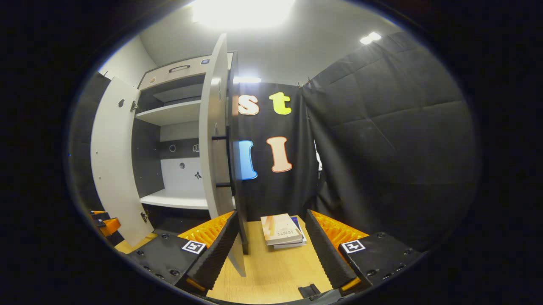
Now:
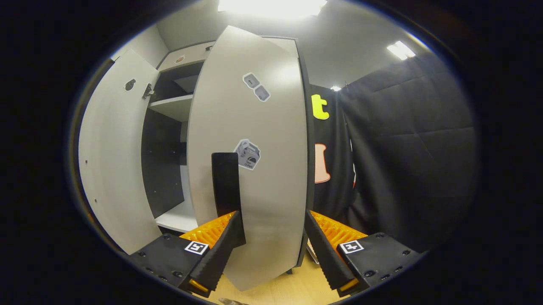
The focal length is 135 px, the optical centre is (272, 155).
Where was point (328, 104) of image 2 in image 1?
[291, 100]
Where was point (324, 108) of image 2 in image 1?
[286, 104]
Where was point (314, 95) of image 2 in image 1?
[277, 93]
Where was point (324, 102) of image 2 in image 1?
[287, 99]
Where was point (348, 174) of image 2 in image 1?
[311, 163]
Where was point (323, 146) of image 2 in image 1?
[283, 139]
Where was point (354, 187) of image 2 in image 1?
[319, 176]
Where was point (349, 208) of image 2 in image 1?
[317, 197]
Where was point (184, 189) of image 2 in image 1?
[164, 179]
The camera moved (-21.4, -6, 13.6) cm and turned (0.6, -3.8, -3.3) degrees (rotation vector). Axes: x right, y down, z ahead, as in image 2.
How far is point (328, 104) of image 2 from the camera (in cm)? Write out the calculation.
In image 1: (291, 100)
Lens distortion: too large to triangulate
Depth ≈ 109.6 cm
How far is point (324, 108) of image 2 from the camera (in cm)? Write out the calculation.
In image 1: (286, 104)
Lens distortion: too large to triangulate
Depth ≈ 107.6 cm
